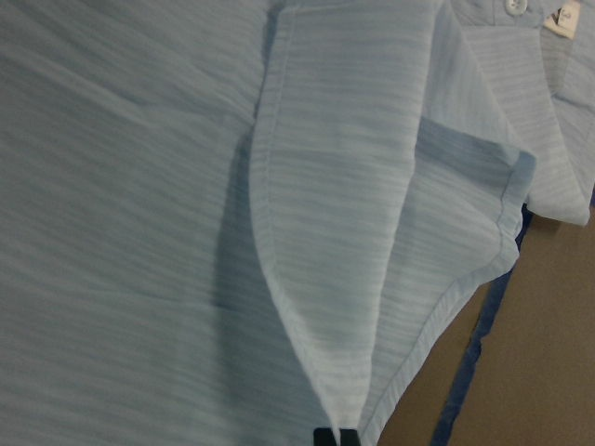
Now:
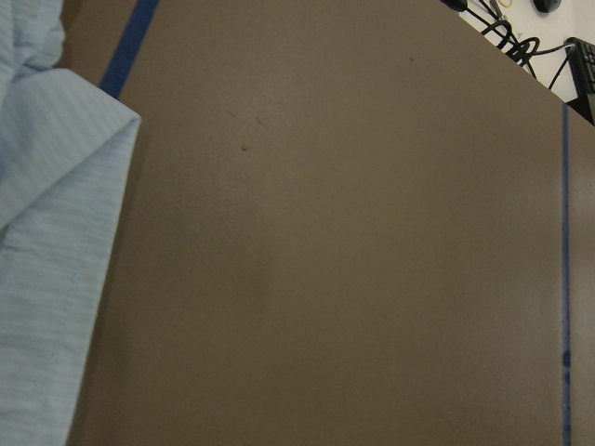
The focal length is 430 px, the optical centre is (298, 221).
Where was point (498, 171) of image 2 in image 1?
out of view
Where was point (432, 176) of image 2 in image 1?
out of view
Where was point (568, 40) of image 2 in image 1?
out of view
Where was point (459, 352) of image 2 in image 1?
out of view
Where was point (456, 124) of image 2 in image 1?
out of view
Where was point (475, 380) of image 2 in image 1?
out of view
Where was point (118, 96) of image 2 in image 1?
out of view
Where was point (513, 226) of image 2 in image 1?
out of view
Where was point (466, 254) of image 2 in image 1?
out of view
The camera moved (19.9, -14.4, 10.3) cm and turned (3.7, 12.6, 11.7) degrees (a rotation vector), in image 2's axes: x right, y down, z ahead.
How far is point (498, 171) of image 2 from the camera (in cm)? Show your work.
In image 1: out of view, so can't triangulate
Estimated depth ≈ 37.1 cm
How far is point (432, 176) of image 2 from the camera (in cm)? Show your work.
In image 1: out of view, so can't triangulate
Estimated depth ≈ 32.6 cm
